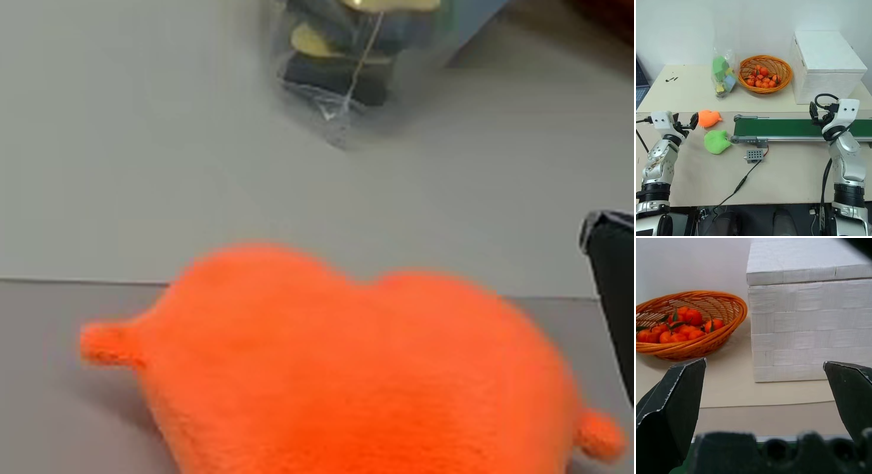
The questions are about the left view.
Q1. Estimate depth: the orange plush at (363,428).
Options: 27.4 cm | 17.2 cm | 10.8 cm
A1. 17.2 cm

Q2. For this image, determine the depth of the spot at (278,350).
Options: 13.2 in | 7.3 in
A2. 7.3 in

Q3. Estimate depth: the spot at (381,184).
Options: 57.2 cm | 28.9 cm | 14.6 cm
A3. 28.9 cm

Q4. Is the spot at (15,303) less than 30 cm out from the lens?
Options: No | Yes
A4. Yes

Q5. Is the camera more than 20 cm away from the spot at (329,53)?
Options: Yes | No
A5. Yes

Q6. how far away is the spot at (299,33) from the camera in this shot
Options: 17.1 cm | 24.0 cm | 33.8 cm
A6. 33.8 cm

